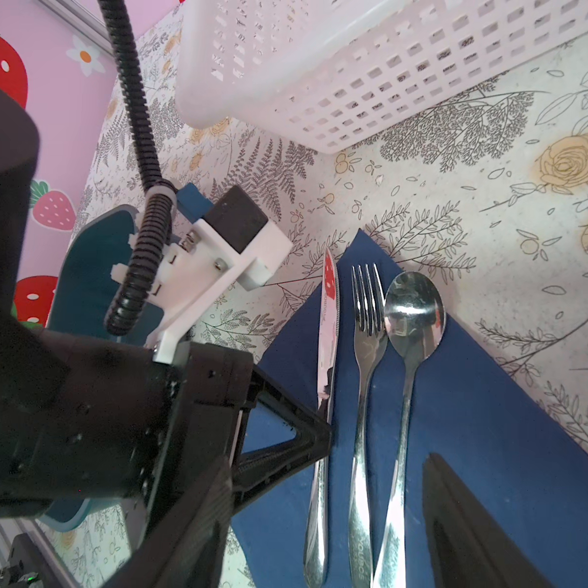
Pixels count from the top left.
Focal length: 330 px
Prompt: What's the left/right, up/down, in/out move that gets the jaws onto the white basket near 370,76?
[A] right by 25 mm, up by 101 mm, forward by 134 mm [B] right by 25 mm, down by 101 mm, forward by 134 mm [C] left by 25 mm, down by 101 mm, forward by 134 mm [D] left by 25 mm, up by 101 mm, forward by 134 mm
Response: [A]

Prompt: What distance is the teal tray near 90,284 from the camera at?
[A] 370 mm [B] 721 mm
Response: [A]

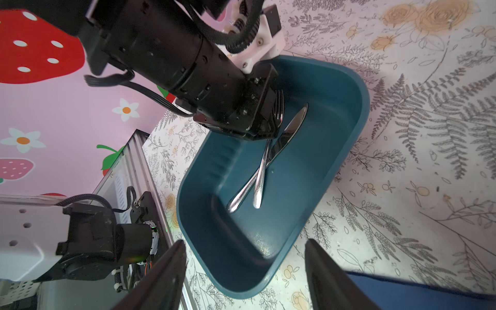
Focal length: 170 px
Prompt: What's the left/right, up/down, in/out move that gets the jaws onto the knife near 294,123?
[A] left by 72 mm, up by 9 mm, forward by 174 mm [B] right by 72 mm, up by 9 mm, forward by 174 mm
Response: [B]

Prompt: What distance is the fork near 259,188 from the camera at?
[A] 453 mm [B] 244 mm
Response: [B]

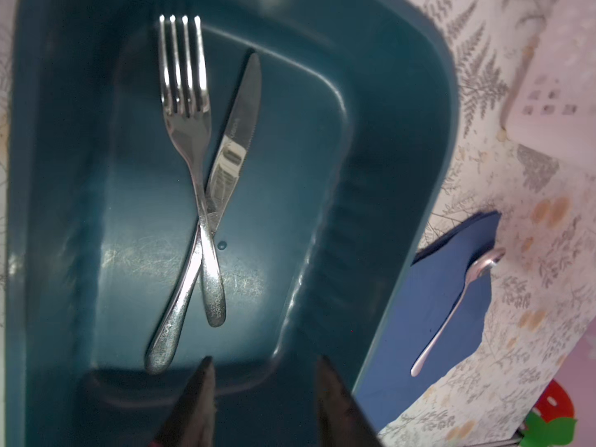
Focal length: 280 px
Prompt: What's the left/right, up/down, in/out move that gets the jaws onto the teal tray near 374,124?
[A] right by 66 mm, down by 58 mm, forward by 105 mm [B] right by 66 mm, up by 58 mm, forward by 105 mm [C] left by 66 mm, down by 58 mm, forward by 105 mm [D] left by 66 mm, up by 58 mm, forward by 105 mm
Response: [B]

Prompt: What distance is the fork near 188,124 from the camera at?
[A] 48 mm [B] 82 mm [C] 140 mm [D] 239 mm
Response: [C]

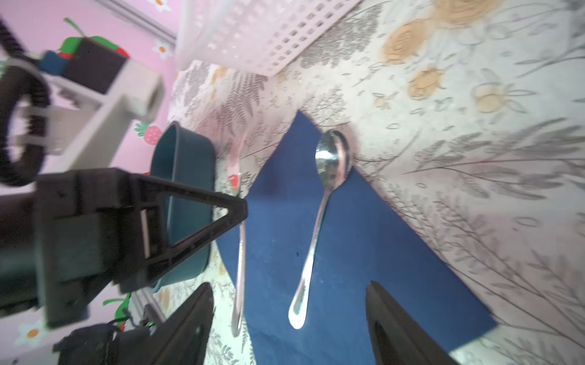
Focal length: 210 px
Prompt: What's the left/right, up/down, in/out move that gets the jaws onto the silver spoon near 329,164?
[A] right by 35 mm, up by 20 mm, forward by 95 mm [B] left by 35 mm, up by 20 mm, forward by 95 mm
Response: [A]

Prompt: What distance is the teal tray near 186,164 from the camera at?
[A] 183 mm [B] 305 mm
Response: [B]

